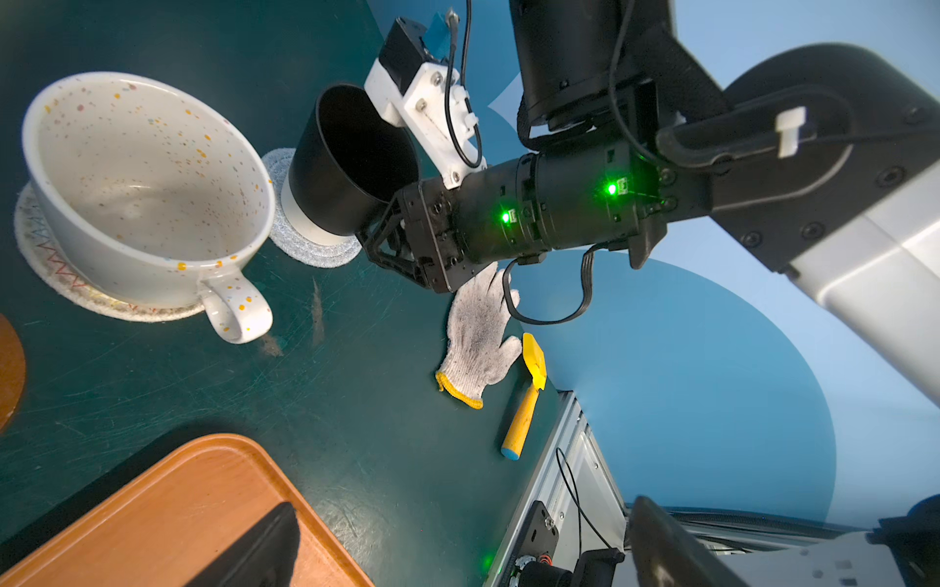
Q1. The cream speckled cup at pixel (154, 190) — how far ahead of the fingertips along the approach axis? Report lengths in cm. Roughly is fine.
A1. ~18 cm

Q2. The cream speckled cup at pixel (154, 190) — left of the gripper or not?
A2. Yes

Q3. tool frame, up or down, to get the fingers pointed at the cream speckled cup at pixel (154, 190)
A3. Up

